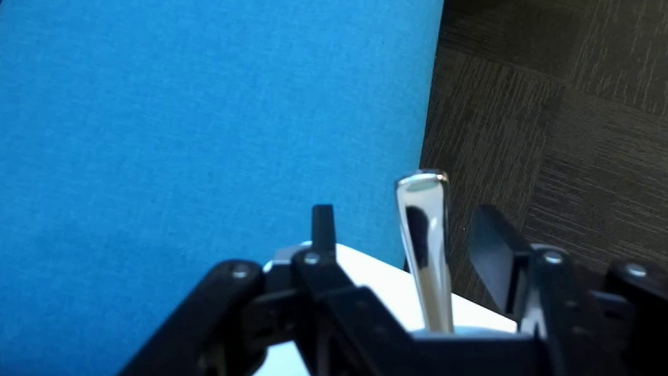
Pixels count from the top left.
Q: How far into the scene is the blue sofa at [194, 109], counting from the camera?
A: I'd say 0.447 metres.
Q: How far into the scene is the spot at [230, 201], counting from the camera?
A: I'd say 0.419 metres.
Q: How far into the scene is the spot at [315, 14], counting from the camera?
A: I'd say 0.478 metres.
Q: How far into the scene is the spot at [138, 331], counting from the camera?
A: I'd say 0.391 metres.
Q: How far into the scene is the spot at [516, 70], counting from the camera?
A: I'd say 0.976 metres.
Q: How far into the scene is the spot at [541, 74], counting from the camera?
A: I'd say 0.971 metres.
